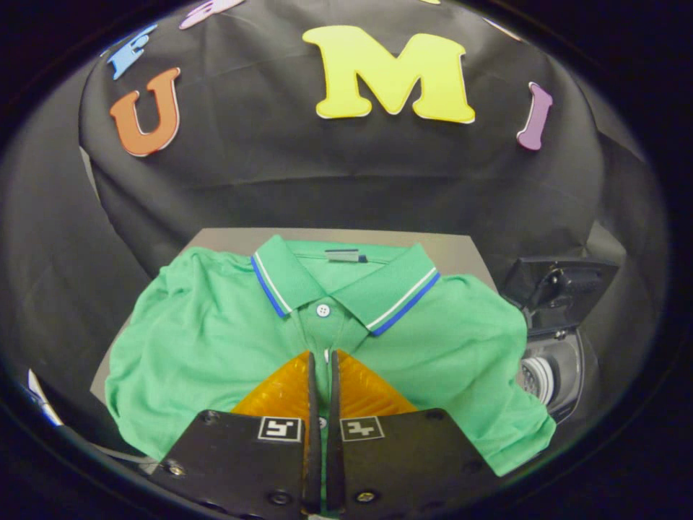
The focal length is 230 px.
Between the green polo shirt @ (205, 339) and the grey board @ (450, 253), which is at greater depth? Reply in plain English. Ranking the green polo shirt @ (205, 339) and the grey board @ (450, 253) by depth, the farther comes out as the grey board.
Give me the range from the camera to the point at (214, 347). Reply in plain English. Measured from the camera, the point at (214, 347) is 143 millimeters away.
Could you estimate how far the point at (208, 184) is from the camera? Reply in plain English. The camera sees the point at (208, 184) at a depth of 511 millimeters.
